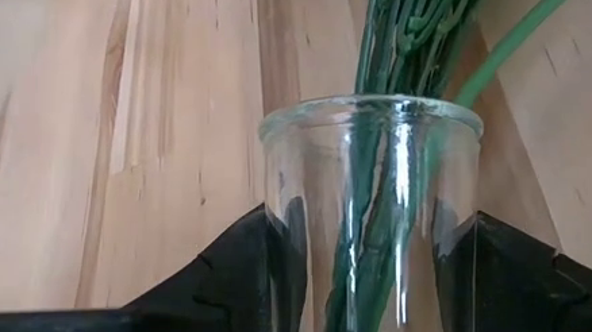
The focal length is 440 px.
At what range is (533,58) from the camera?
0.130m

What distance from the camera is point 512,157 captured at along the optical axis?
12.4 cm

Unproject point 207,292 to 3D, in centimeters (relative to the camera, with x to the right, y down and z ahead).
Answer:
(-1.2, 1.8, 6.5)

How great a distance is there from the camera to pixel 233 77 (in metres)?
0.198

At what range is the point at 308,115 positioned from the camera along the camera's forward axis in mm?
83

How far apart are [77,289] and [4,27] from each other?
0.252m

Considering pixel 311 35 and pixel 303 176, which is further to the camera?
pixel 311 35

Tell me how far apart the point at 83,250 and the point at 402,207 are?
174 millimetres

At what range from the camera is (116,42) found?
25.7 cm

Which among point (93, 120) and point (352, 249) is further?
point (93, 120)

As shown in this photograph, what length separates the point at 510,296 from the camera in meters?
0.071

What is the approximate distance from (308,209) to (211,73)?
0.457 ft

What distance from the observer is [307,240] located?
0.083m

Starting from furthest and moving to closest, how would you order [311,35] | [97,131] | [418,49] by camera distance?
[97,131] → [311,35] → [418,49]

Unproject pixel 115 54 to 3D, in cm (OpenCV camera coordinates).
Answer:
(-10.2, -6.4, 25.3)

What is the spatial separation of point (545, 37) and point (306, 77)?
8.7 centimetres

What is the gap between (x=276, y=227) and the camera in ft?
0.293
